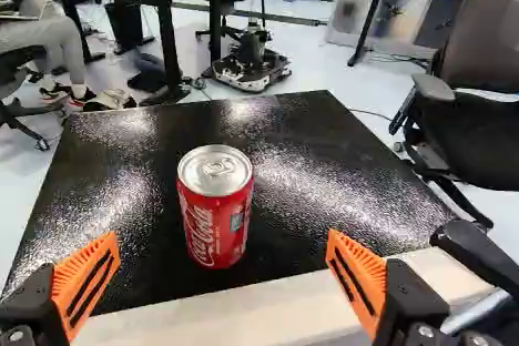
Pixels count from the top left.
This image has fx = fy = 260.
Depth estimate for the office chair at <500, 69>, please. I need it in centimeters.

103cm

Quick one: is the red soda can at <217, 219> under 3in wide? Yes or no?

Yes

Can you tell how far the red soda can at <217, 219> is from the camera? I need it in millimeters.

191mm

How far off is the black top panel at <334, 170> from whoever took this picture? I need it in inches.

13in

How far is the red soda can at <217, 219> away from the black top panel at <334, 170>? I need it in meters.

0.21m

